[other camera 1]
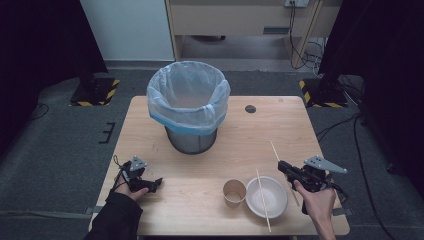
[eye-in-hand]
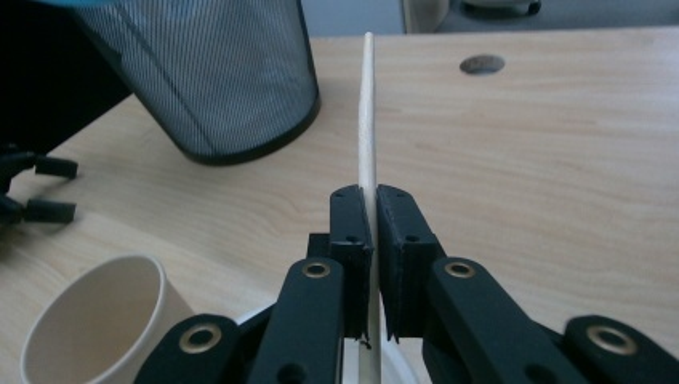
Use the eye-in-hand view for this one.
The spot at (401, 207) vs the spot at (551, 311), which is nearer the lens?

the spot at (401, 207)

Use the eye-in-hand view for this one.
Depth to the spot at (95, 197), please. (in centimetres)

40.5 centimetres

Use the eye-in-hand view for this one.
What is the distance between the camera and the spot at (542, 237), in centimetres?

23.9 centimetres

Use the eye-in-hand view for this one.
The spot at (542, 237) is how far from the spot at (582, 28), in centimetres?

173.0 centimetres

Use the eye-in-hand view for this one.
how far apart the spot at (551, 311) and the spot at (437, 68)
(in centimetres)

31.2 centimetres

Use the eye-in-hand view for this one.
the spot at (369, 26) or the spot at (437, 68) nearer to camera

the spot at (437, 68)

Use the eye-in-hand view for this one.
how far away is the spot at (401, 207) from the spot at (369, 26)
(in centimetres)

174.1 centimetres

